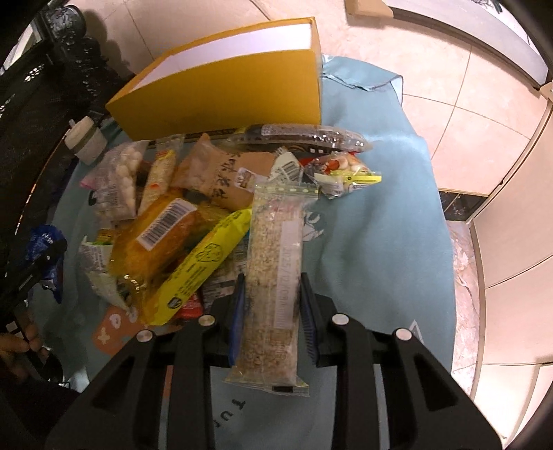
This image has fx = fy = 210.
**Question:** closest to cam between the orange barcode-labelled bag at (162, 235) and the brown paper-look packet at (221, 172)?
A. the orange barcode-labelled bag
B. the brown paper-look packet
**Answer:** A

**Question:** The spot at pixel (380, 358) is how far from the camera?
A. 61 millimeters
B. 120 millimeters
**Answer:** A

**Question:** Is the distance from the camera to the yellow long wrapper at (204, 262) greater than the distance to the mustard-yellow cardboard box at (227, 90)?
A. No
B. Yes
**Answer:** A

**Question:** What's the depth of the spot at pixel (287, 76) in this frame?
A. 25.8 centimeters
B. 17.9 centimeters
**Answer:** B

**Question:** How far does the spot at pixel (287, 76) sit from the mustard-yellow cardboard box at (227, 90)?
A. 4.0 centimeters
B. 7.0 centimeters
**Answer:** B

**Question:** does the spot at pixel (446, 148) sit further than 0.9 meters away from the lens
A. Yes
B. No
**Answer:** B

